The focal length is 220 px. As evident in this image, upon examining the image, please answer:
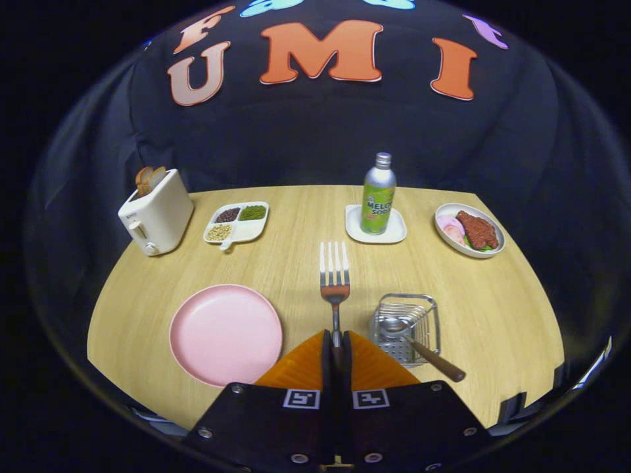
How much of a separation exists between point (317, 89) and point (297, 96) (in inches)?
2.59

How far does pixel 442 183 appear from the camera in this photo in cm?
65.0

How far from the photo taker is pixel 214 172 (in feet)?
2.531

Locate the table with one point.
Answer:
[503,308]

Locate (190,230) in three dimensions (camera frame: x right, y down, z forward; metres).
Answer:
(-0.354, -0.022, 0.538)

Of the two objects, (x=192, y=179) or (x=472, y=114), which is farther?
(x=192, y=179)

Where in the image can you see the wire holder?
[413, 322]

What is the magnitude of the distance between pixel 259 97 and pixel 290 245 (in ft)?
1.746

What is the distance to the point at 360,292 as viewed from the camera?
0.355 metres

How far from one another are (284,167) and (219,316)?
579mm

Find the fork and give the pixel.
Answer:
(334, 276)

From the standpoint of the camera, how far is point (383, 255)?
0.418m

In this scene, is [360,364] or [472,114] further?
[472,114]

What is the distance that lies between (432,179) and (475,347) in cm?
62.1

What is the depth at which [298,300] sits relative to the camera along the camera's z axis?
1.163 feet

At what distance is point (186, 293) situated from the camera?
37.3cm

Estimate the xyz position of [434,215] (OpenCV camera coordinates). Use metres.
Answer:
(0.307, -0.067, 0.499)

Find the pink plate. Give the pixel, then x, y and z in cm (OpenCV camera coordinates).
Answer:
(225, 334), at (-15.3, 18.2, 29.9)

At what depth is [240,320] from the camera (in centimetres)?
31.9

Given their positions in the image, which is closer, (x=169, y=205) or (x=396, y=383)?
(x=396, y=383)

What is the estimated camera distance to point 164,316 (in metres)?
0.327
